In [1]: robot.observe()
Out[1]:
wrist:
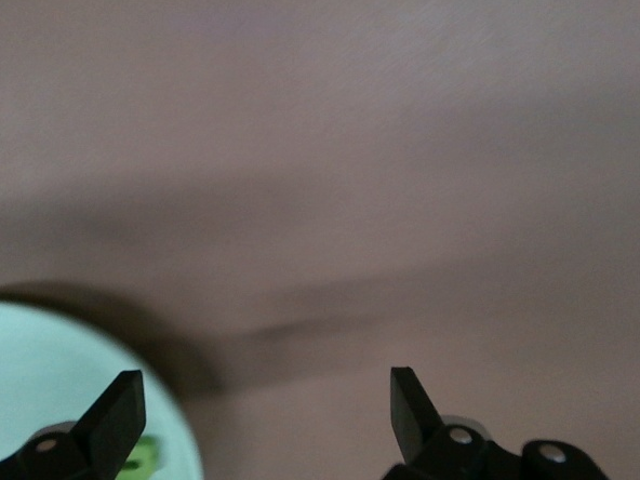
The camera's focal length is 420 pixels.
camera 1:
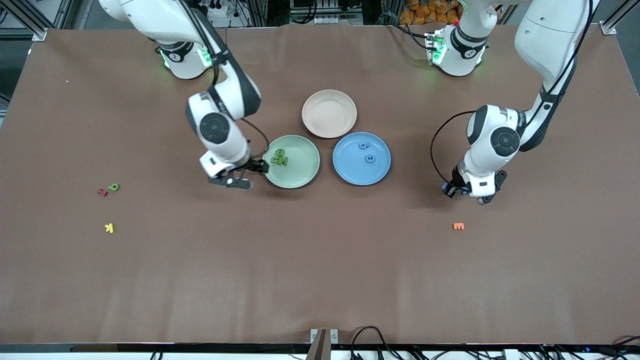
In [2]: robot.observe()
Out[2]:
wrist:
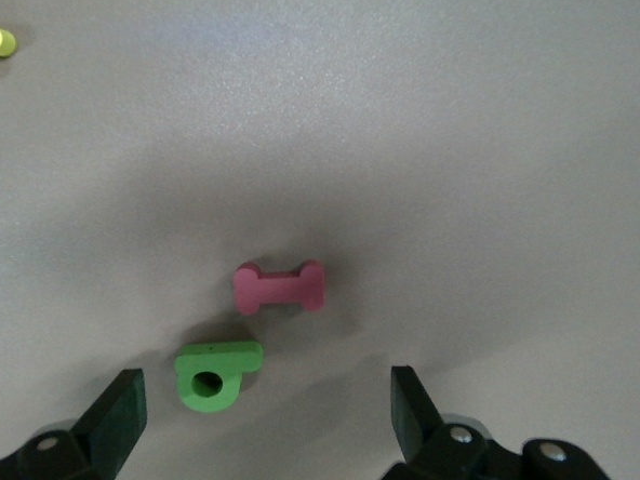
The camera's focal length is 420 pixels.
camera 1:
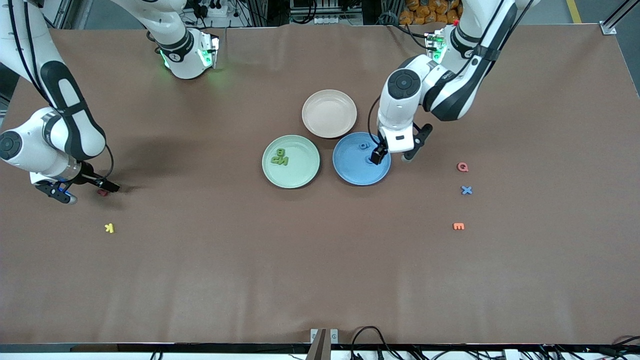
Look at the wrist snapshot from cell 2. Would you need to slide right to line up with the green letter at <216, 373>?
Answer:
Nope
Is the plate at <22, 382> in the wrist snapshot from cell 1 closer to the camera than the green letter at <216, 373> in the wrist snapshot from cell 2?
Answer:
Nope
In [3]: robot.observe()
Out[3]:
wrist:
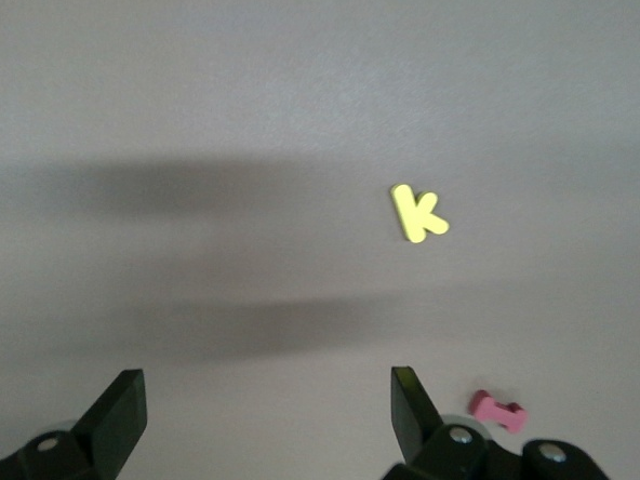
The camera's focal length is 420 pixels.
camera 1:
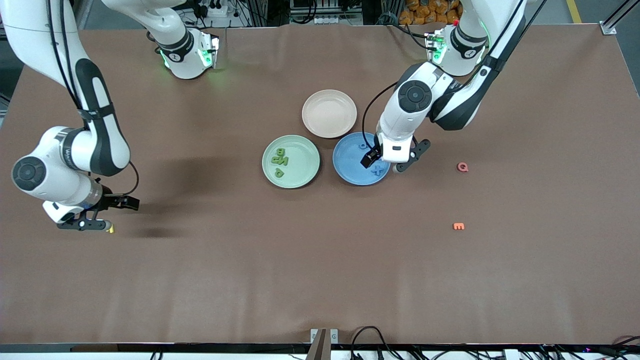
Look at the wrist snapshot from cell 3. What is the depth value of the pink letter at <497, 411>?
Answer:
250 mm
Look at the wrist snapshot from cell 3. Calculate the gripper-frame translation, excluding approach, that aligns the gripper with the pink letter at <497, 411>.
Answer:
Right by 133 mm / down by 64 mm
